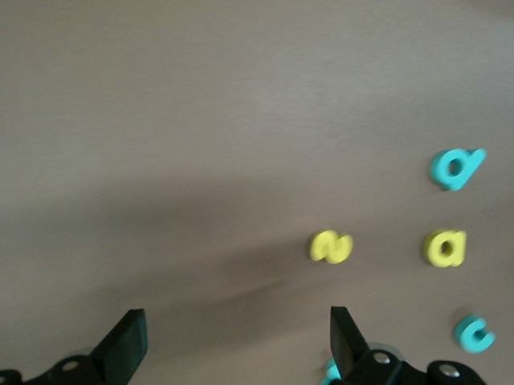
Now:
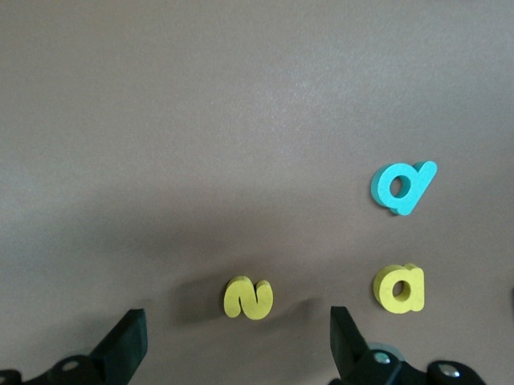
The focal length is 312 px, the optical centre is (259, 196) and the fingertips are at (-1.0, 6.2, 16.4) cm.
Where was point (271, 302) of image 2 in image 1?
[349, 250]
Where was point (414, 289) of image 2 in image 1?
[456, 249]
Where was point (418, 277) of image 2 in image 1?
[461, 239]
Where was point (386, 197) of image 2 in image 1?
[442, 175]
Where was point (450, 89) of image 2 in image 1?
[501, 91]
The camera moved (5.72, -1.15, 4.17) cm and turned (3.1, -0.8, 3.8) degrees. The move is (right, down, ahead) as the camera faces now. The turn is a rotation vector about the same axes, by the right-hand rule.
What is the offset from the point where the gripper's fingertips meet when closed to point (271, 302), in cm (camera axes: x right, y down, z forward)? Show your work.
Same point in image 1: (349, 250)
Lens distortion: small
Without the rotation = (349, 250) rotated by (-3.1, 0.8, -3.8) degrees = (359, 261)
Disparity in x = 359 - 271 = 88 px
Pixels from centre = 359 - 259 = 100 px
Depth = (focal length · move right - pixels from centre · move ahead) / disparity = (312 · 5.72 - 100 · 4.17) / 88 = (1784.64 - 417) / 88 = 1367.64 / 88 = 15.5 cm
Right of the camera = (x - centre x) · depth / focal length = (271 - 259) · 15.5 / 312 = 0.6 cm
Down from the camera = (y - centre y) · depth / focal length = (302 - 196) · 15.5 / 312 = 5.3 cm
Offset = (right, down, depth) - fingertips = (0.6, 5.3, 15.5) - (-1.0, 6.2, 16.4) = (1.6, -0.9, -0.9) cm
If I closed now, would that point be between the fingertips? yes
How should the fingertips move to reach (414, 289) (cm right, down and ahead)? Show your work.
Same point in image 1: (456, 249)
Lens distortion: small
Without the rotation = (456, 249) rotated by (-3.1, 0.8, -3.8) degrees = (468, 253)
Disparity in x = 468 - 414 = 54 px
Pixels from centre = 468 - 259 = 209 px
Depth = (focal length · move right - pixels from centre · move ahead) / disparity = (312 · 5.72 - 209 · 4.17) / 54 = (1784.64 - 871.53) / 54 = 913.11 / 54 = 16.9 cm
Right of the camera = (x - centre x) · depth / focal length = (414 - 259) · 16.9 / 312 = 8.4 cm
Down from the camera = (y - centre y) · depth / focal length = (289 - 196) · 16.9 / 312 = 5.0 cm
Offset = (right, down, depth) - fingertips = (8.4, 5.0, 16.9) - (-1.0, 6.2, 16.4) = (9.4, -1.2, 0.5) cm
If I closed now, would that point be between the fingertips? no
